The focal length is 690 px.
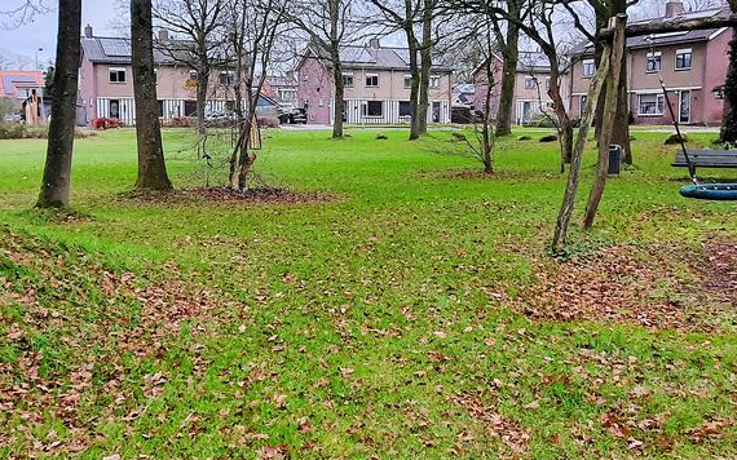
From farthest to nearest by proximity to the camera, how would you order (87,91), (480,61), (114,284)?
1. (87,91)
2. (480,61)
3. (114,284)

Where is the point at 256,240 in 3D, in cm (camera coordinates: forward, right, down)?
(945, -155, 15)

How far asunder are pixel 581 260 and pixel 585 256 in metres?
0.18

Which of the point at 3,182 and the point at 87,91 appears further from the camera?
the point at 87,91

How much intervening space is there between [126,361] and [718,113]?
4725 centimetres

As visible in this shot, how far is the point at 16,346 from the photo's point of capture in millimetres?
4819

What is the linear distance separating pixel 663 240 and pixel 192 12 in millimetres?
27376

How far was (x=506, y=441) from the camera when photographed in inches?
165

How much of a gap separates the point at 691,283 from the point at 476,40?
17.4m

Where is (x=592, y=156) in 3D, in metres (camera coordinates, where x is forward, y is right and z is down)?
(21.68, 6.83, -2.27)

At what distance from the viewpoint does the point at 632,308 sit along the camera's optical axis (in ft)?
21.8

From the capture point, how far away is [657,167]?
18.7 meters

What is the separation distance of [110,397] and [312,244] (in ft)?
15.9

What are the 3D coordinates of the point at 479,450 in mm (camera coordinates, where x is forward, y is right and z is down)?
(4101, 625, 1260)

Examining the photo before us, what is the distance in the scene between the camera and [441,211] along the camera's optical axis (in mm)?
12077

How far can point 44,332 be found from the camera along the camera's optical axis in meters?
5.12

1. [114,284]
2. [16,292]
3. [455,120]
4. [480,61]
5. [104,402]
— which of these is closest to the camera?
[104,402]

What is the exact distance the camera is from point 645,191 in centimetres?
1401

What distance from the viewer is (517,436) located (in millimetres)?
4261

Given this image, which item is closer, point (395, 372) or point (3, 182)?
point (395, 372)

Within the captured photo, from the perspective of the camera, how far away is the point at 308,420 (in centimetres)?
440

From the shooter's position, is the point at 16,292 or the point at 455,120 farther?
the point at 455,120

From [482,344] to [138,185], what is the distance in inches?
398
